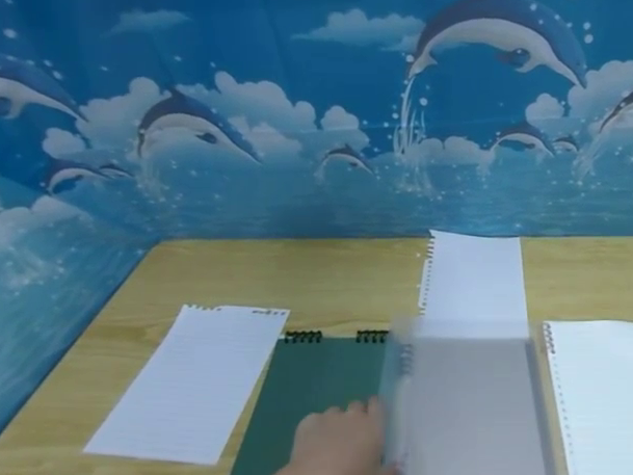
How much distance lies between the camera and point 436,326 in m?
0.60

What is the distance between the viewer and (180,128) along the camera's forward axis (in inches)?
27.07

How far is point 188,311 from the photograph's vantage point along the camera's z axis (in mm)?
710

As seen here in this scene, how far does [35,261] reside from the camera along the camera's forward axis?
2.224ft

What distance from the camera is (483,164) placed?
60.7cm

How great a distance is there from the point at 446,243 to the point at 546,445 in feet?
1.12

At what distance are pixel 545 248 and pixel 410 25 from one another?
0.40 metres

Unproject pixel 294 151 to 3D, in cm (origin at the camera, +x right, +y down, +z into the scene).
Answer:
(-2.7, -12.2, 64.8)

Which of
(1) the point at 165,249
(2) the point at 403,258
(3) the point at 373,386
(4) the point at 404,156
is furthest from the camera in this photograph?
(1) the point at 165,249

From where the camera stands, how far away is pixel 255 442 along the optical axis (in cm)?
54.5

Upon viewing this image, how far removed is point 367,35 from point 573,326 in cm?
44.0

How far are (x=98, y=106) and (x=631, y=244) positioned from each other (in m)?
0.72

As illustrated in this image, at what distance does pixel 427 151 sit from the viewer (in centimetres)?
60.9

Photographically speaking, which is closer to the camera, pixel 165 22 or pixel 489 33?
pixel 489 33

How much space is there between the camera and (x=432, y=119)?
0.57 metres

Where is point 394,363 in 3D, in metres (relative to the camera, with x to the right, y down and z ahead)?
(0.088, 0.158, 0.569)

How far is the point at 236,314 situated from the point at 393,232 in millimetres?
252

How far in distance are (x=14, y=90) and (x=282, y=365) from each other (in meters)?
0.44

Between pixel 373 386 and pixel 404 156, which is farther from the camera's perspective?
pixel 404 156

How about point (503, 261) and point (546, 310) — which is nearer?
point (546, 310)

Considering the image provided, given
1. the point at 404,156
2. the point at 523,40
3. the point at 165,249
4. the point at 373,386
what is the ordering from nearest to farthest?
the point at 523,40
the point at 373,386
the point at 404,156
the point at 165,249

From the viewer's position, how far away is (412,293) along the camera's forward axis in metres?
0.66

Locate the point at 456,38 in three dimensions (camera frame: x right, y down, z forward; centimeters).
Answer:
(14.3, -23.2, 48.8)
